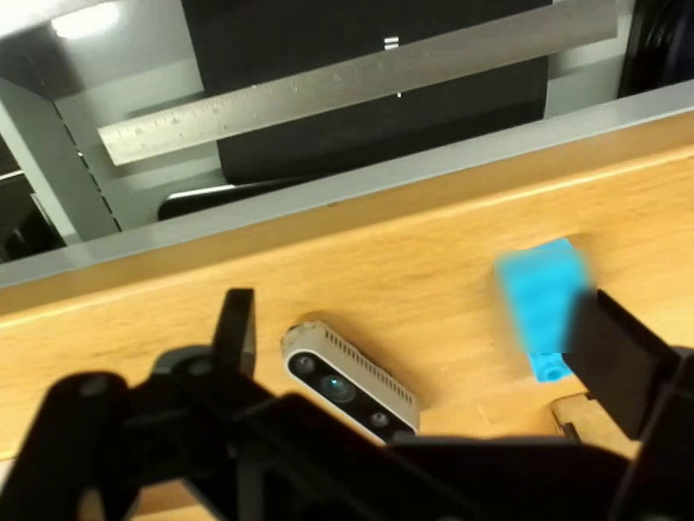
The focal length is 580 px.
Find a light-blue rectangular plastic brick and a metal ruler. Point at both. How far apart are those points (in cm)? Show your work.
Light-blue rectangular plastic brick: at (542, 273), depth ≈ 26.6 cm
Metal ruler: at (517, 38), depth ≈ 33.1 cm
Difference in the image plane ≈ 13.7 cm
Depth difference = 33.1 - 26.6 = 6.5 cm
Distance = √(difference in the image plane² + depth difference²) = √(13.7² + 6.5²) = 15.2 cm
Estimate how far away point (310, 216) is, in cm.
30.5
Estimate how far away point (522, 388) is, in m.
0.334
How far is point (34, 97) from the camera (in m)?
0.359
